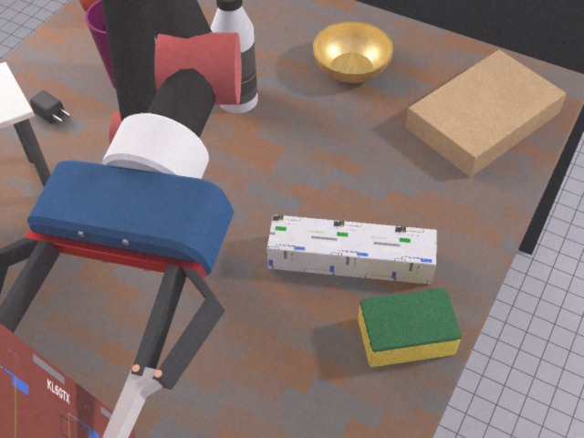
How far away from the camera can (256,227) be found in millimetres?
865

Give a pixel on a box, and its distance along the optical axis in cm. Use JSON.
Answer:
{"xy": [484, 111], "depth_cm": 92.6}

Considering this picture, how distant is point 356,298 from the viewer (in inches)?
31.76

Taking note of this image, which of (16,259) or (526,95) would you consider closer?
(16,259)

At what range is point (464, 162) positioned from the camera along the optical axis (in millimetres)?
902

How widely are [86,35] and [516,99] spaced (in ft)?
1.95

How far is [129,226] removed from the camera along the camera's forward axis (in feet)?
1.60

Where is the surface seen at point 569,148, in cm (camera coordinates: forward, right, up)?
(149.8, 54.6, 13.9)

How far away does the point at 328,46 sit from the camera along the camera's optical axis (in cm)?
103.3

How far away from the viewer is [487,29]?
1395 mm

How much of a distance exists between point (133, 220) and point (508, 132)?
55.7 cm

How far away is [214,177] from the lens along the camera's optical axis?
2.992 feet

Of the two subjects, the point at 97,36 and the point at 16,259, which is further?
the point at 97,36

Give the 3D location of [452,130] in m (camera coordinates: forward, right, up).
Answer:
(0.907, 0.191, 0.106)

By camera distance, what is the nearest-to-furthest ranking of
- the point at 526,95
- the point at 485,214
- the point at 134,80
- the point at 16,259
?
the point at 16,259, the point at 134,80, the point at 485,214, the point at 526,95

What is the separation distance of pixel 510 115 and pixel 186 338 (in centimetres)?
60.2

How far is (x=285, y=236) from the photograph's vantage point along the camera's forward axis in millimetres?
809

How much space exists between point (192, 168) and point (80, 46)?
2.019ft
